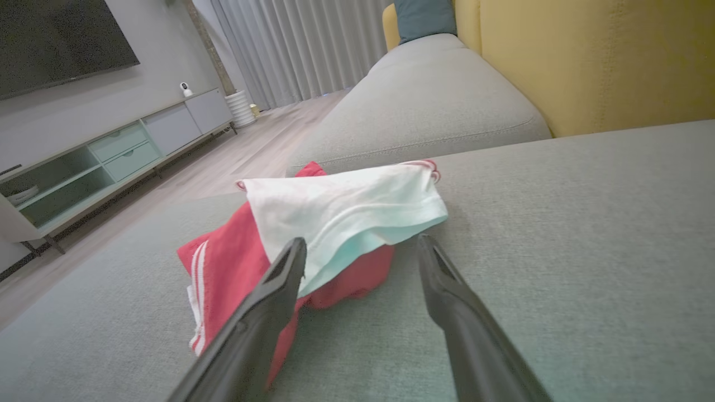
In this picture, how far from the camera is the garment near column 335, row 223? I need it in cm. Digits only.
15.7
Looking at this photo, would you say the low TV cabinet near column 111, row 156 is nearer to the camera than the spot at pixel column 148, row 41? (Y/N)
Y
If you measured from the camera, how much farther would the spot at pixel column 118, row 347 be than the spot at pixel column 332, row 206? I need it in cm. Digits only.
6.3
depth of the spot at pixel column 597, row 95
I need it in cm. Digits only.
39.4
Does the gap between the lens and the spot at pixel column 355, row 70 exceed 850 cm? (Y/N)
N
